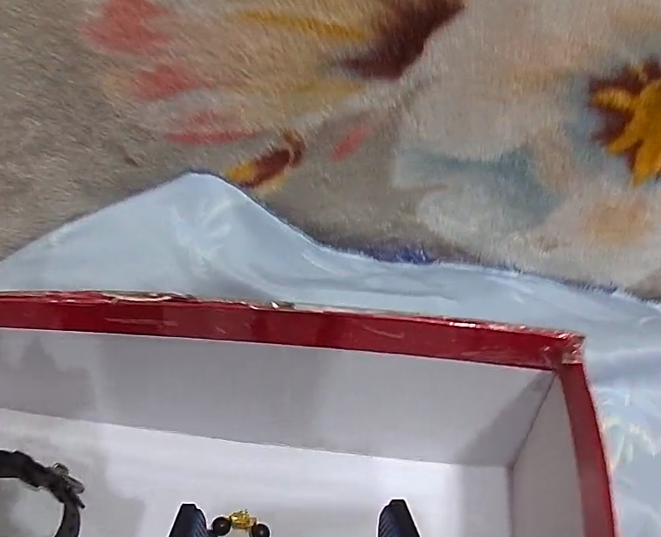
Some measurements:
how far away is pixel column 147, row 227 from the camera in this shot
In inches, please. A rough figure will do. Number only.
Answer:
11
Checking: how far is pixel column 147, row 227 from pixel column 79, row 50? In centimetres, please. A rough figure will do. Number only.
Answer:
10
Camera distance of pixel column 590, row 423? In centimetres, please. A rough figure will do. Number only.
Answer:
15
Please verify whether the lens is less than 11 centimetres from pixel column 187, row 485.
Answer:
Nope
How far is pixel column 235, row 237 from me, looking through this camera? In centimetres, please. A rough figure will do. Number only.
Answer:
26
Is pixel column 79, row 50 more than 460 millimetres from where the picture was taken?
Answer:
Nope
